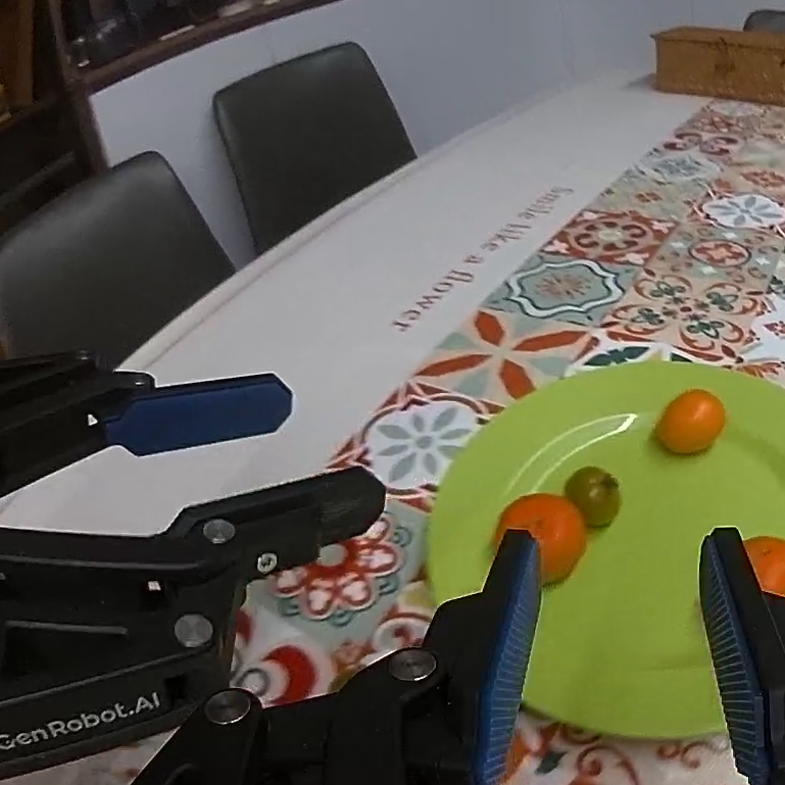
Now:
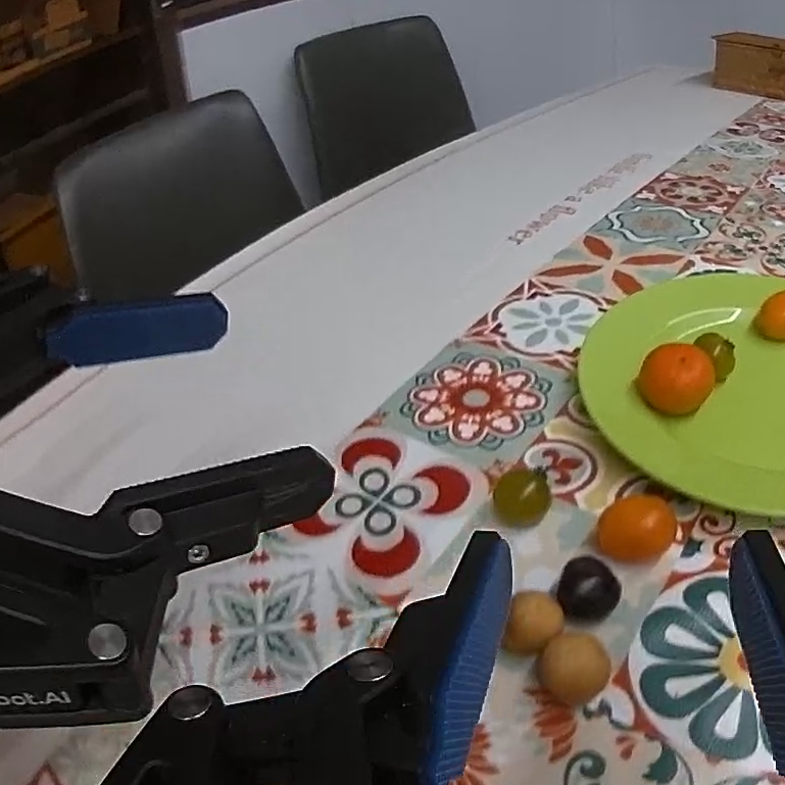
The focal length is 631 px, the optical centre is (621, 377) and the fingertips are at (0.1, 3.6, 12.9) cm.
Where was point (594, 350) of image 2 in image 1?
[451, 497]
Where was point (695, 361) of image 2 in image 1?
[557, 520]
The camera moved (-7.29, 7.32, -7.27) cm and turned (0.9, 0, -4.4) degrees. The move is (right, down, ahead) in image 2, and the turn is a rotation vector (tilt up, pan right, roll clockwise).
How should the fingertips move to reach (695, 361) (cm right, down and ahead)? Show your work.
In image 1: (557, 520)
Lens distortion: small
Without the rotation = (557, 520) rotated by (-0.9, 0, 4.4) degrees = (546, 525)
Shift in y = 525 − 361 = 164 px
Pixels from centre = 525 − 377 = 148 px
Depth = (focal length × move down − pixels from centre × move ahead) / shift = (631 × 7.32 − 148 × (-7.27)) / 164 = (4618.92 − (-1075.96)) / 164 = 5694.88 / 164 = 34.7 cm
Right of the camera = (x − centre x) × depth / focal length = (695 − 621) × 34.7 / 631 = 4.1 cm
Down from the camera = (y − centre y) × depth / focal length = (361 − 377) × 34.7 / 631 = -0.9 cm
Offset = (right, down, depth) − fingertips = (4.1, -0.9, 34.7) − (0.1, 3.6, 12.9) = (4.0, -4.5, 21.8) cm
Would closing now pinch that exact spot? no
